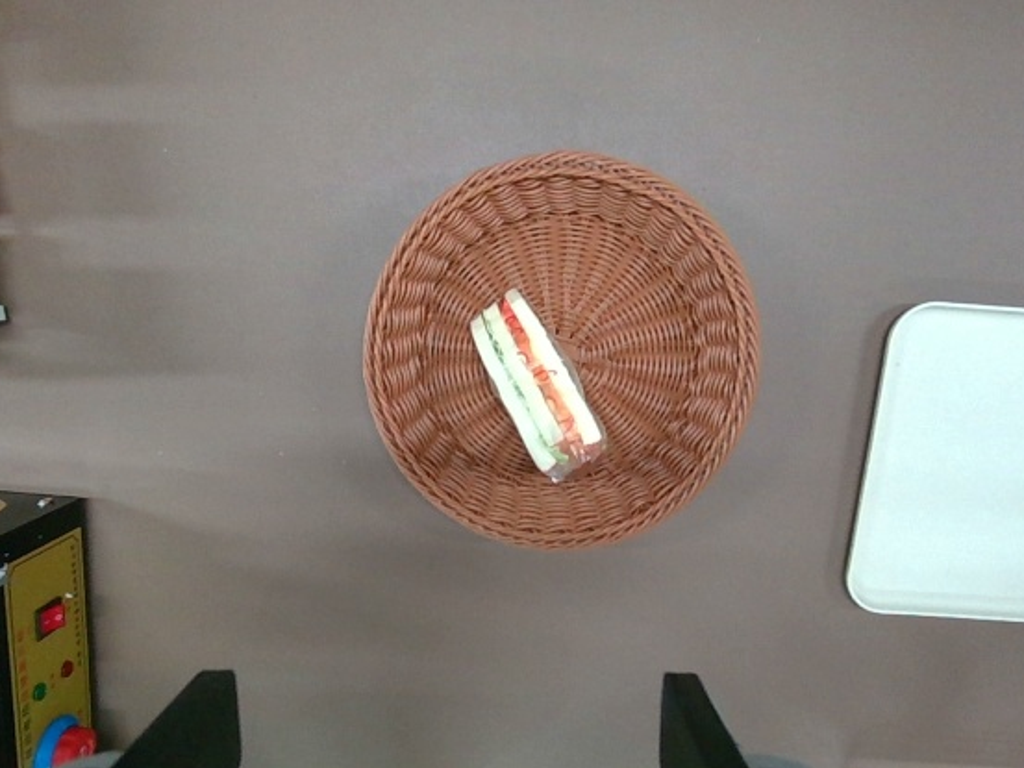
**Question:** Determine whether the woven bowl located at 628,272 is wider than 0.17 m.
**Answer:** yes

**Question:** Give me the depth of the woven bowl located at 628,272. Measure in m. Leave out the unit.
**Answer:** 0.557

